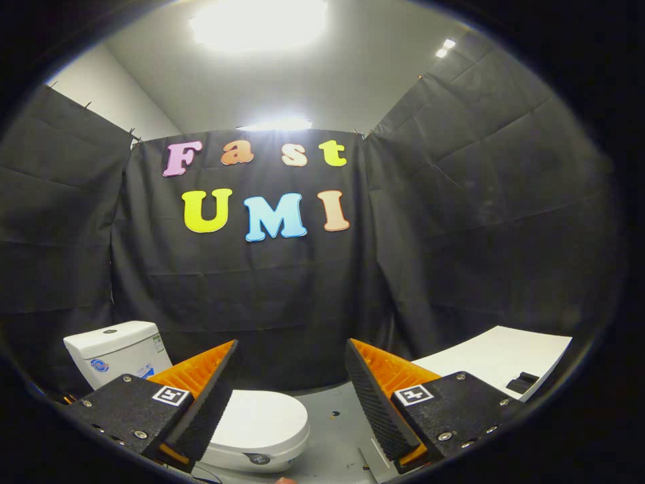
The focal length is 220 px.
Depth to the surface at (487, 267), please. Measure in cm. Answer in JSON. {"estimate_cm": 61.0}
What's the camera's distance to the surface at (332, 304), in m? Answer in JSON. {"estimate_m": 1.176}
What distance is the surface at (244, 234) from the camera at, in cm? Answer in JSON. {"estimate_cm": 121.7}
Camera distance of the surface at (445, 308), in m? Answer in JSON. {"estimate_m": 0.775}
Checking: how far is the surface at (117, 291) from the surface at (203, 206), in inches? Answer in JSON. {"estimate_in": 33.5}
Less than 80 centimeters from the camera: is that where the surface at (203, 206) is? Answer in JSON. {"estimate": false}
